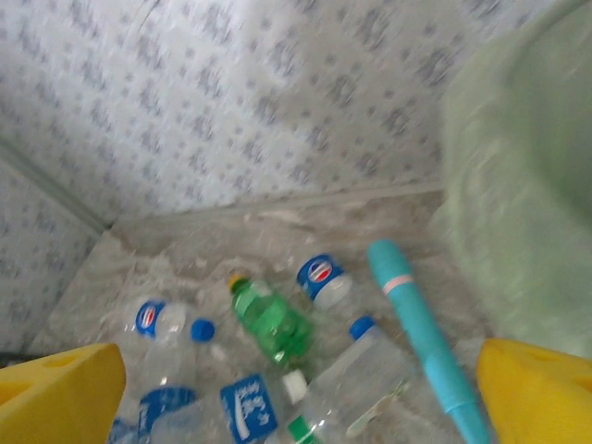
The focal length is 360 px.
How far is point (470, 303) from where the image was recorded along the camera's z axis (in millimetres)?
399

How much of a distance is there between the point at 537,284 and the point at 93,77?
616 mm

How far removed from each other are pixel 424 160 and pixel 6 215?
30.68 inches

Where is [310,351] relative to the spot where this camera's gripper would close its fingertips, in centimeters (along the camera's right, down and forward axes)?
(1.5, 12.2, 34.6)

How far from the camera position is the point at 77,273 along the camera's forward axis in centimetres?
80.6

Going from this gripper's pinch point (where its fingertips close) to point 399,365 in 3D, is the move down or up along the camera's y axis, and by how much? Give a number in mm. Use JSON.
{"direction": "down", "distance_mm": 100}

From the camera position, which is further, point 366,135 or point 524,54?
point 366,135

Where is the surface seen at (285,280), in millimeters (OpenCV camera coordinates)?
(-17, 85, 525)

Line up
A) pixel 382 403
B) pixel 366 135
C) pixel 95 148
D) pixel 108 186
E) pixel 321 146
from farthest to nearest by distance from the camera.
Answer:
pixel 108 186, pixel 95 148, pixel 321 146, pixel 366 135, pixel 382 403

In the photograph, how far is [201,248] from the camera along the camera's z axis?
0.649 m

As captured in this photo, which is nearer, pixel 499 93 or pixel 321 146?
pixel 499 93

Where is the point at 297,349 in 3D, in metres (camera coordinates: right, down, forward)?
(0.000, 0.148, 0.420)

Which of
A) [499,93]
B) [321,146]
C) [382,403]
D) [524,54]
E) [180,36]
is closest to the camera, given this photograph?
[499,93]

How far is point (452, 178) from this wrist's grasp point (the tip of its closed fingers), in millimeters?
103

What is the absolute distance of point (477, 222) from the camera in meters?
0.140

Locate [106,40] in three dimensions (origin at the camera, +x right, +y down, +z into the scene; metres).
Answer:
(-0.257, -0.246, 0.483)

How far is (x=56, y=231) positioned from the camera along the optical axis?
0.783 meters

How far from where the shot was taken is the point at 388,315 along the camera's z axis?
0.428 meters

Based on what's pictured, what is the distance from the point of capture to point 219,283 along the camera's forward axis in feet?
1.885

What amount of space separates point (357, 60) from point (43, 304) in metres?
0.769

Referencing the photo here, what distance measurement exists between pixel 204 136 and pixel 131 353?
1.184 feet

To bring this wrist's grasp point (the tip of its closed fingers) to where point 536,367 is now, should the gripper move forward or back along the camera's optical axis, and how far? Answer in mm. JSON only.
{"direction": "back", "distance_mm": 20}

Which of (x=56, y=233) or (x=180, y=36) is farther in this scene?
(x=56, y=233)

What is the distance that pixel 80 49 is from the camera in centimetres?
50.3

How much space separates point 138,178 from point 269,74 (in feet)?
1.244

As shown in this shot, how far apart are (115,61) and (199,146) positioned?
0.170 meters

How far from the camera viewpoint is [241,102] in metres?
0.518
